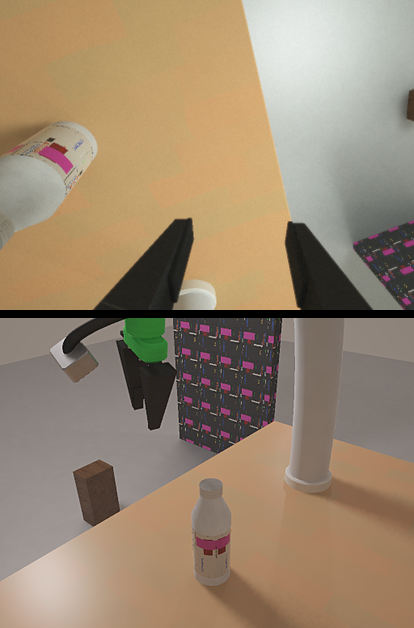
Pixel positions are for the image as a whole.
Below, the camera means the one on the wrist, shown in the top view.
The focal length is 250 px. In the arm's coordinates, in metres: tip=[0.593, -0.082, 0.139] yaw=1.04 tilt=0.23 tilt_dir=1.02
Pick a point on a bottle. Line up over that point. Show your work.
Bottle: pixel (33, 180)
Going straight down, the gripper lands at: (205, 123)
Offset right in the picture: about -0.131 m
Offset up in the picture: about -0.004 m
Picture right, in the arm's axes = (cos(yaw), sin(yaw)) = (cos(1.04), sin(1.04)) = (0.506, 0.862)
Picture up, in the arm's axes = (-sin(yaw), cos(yaw)) = (-0.862, 0.506)
Move = offset right * picture right + offset up * picture up = -0.131 * (0.506, 0.862) + (-0.004) * (-0.862, 0.506) = (-0.063, -0.115) m
New position = tip + move = (0.593, -0.082) + (-0.063, -0.115) = (0.530, -0.197) m
Distance to move = sqrt((-0.063)^2 + (-0.115)^2) = 0.131 m
Lined up to begin with (within 0.02 m)? 0.131 >= 0.02, so no
